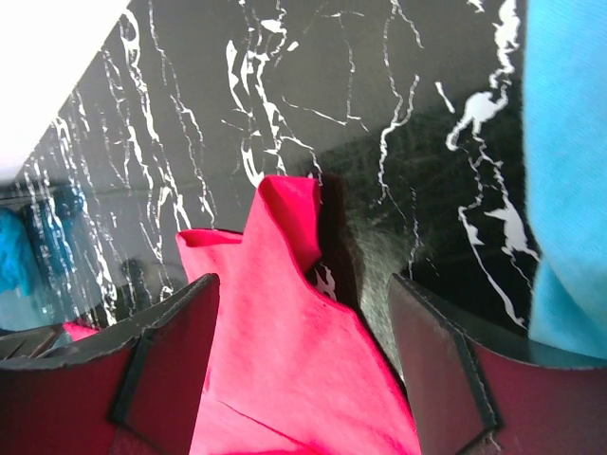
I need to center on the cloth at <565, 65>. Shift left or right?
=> I'd say right.
